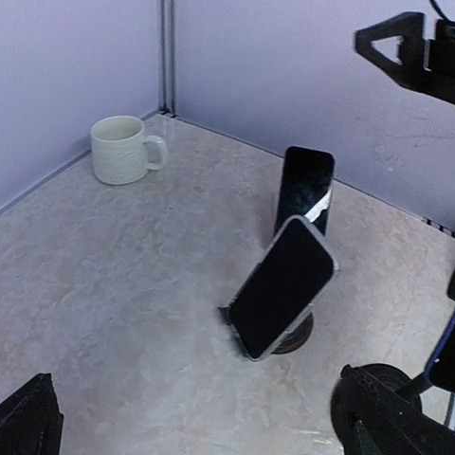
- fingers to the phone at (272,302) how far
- 23 centimetres
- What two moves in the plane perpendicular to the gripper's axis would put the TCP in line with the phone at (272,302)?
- 8 centimetres right / 12 centimetres down
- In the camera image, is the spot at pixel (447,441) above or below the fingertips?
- below
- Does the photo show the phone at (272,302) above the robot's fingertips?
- yes
